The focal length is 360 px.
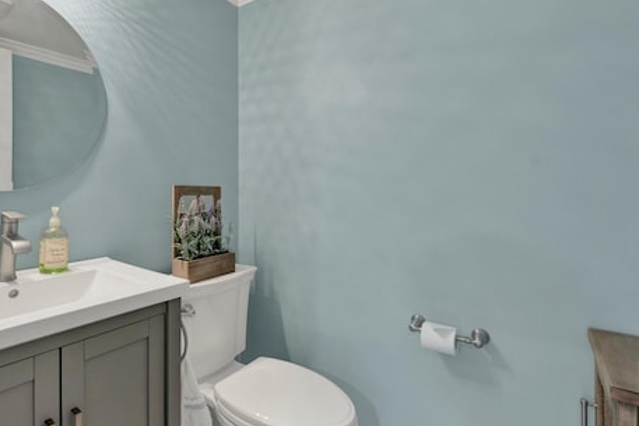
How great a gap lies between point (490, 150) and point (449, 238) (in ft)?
1.17

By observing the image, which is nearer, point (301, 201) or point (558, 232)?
point (558, 232)

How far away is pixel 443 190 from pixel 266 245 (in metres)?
0.93

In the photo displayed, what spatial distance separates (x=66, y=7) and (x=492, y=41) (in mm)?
1579

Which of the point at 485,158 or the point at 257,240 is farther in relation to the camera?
the point at 257,240

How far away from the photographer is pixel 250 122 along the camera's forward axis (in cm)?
195

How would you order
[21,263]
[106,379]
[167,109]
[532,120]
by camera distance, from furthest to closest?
[167,109]
[532,120]
[21,263]
[106,379]

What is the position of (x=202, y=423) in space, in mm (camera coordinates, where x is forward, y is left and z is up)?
(1293, 442, -778)

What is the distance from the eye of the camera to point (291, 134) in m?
1.81

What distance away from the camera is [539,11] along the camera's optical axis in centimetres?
130

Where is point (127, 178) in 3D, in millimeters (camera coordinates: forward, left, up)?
(1426, 829, 151)

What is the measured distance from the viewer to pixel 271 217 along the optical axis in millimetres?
1907

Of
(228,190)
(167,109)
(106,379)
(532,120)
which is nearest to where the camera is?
(106,379)

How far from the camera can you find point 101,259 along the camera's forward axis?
4.34 feet

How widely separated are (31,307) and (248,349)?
48.3 inches

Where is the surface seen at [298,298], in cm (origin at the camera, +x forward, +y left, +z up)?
(184, 12, -43)

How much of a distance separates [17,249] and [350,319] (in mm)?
1324

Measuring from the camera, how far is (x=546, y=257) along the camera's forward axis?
1322 mm

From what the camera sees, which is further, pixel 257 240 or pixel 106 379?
pixel 257 240

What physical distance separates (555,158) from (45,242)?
1724mm

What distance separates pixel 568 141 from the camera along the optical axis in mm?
1277

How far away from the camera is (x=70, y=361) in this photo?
2.62ft

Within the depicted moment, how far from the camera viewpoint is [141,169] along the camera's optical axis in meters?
1.48
